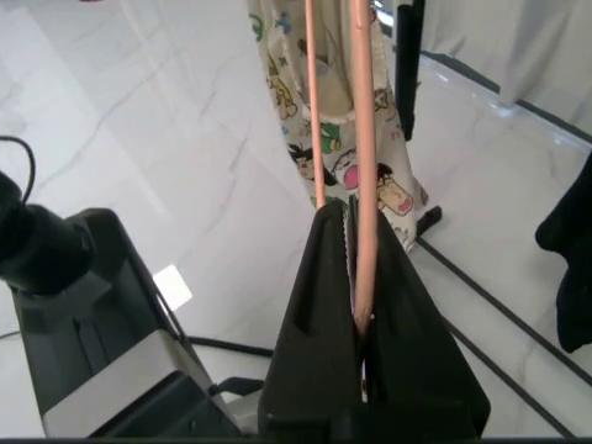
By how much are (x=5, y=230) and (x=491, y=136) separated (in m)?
1.499

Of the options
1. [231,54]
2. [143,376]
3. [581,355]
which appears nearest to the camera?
[143,376]

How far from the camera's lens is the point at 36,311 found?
1.498 ft

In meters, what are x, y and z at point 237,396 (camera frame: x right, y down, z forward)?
(-0.123, 0.368, 0.840)

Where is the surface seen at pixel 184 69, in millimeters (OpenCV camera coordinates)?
(-550, -752, 1982)

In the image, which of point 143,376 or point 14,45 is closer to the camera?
point 143,376

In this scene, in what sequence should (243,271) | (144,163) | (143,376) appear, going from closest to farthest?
(143,376) → (243,271) → (144,163)

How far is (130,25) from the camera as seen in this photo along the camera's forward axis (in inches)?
91.75

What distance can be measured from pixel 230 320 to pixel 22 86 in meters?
1.797

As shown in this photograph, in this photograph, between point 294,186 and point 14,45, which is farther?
point 14,45

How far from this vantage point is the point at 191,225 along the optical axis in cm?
141.1

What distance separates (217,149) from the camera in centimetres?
161.1

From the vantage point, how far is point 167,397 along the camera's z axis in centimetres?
38.5

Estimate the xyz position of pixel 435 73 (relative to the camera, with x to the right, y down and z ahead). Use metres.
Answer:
(0.609, -0.647, 1.703)

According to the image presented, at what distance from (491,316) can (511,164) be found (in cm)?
58.5

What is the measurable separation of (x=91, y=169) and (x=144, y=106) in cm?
40.0

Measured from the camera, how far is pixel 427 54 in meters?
1.753

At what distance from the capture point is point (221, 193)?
1.477 meters

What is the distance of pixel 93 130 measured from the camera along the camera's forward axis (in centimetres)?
178.7

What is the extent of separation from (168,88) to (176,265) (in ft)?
3.270

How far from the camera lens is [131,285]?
455 mm

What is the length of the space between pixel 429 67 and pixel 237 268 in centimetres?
122.2

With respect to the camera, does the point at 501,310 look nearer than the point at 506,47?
Yes
